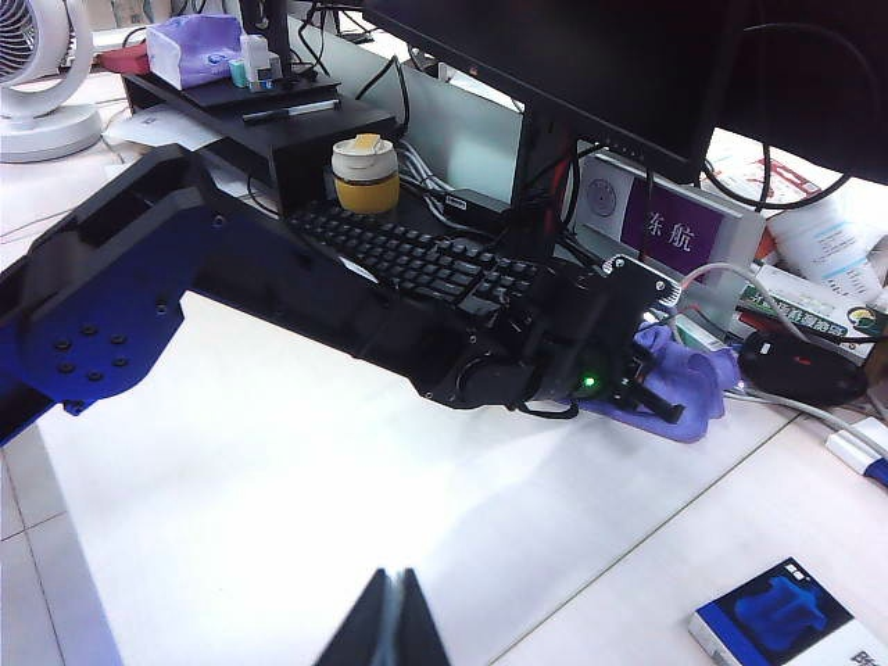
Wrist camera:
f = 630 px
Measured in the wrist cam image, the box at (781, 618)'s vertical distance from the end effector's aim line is 306 mm down.
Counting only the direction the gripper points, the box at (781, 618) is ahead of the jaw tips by 205 mm.
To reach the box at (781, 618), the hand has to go right.
